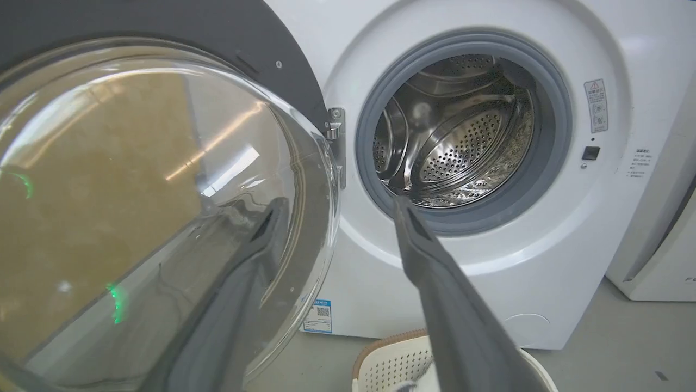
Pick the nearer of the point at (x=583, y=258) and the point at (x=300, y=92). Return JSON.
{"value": "point at (x=300, y=92)"}
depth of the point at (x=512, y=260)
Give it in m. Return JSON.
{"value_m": 0.485}
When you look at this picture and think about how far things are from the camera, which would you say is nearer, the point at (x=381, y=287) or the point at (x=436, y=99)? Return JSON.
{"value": "point at (x=381, y=287)"}
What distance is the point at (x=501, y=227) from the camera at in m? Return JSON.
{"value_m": 0.474}
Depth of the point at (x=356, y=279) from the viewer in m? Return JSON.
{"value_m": 0.537}
